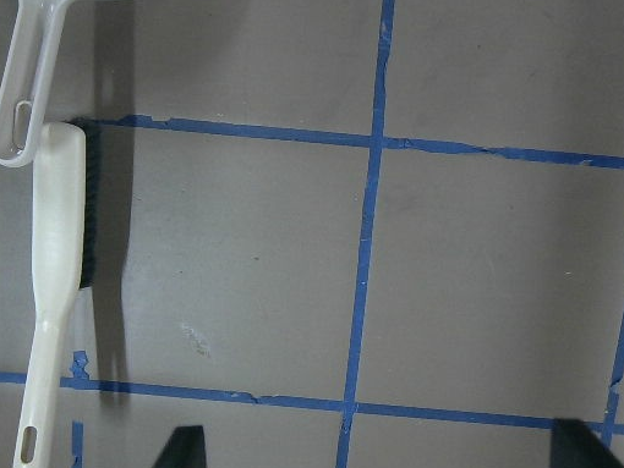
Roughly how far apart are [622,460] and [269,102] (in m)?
0.454

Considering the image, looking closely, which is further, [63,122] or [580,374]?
[580,374]

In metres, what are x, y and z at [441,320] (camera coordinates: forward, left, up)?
(0.501, -0.114, -0.077)

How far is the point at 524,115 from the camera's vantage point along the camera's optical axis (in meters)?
0.471

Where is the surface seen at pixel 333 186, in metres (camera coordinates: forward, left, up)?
(0.486, -0.018, 0.041)

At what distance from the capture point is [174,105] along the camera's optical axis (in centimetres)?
48.2

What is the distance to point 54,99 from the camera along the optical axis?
485 mm

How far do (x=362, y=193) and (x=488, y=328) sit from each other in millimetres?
164

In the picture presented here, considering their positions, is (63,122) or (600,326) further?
(600,326)

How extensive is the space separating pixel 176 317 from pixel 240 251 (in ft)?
0.272

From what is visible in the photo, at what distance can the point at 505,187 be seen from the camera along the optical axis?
18.91 inches

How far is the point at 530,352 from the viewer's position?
502 millimetres

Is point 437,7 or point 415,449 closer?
point 437,7

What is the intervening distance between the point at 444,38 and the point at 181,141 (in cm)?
23.5

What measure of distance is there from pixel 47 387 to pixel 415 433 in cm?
31.4

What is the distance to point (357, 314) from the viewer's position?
50.3cm

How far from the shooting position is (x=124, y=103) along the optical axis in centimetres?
48.3

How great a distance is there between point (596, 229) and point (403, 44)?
22.9 centimetres

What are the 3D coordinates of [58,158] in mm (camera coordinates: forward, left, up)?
(438, 192, 58)

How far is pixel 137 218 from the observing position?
0.497 meters

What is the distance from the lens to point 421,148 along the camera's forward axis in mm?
478
